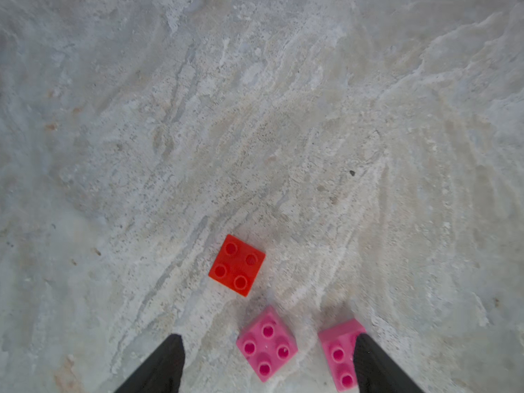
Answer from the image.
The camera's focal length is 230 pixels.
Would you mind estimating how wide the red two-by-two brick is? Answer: 3.1 centimeters.
